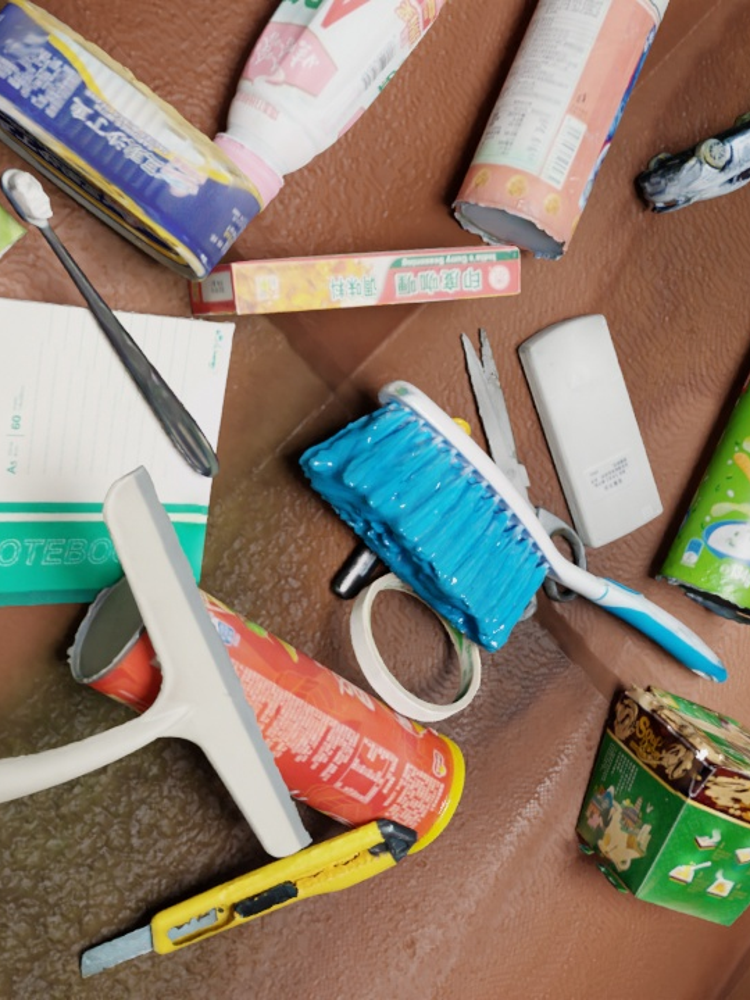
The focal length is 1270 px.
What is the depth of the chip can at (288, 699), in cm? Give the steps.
Edge pixels: (88, 609), (455, 809)
Actual span parallel to the image plane ≈ 21.8 cm
Apparent span = √((455 − 88)² + (809 − 609)²) = 418 px
Distance = focal length × actual span ÷ apparent span = 1270 × 21.8 ÷ 418 = 66.2 cm
